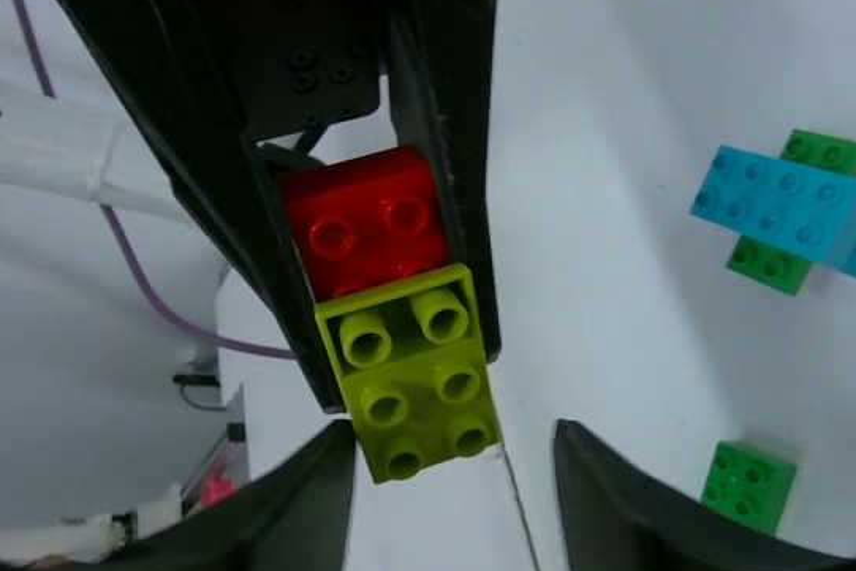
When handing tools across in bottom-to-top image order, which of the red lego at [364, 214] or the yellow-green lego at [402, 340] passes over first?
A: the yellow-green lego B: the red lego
A

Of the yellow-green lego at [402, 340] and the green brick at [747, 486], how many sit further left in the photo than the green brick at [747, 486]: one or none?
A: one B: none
A

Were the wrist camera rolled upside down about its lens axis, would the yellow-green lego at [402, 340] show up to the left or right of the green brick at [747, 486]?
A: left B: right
B

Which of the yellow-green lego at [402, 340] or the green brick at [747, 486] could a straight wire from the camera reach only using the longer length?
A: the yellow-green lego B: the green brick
B

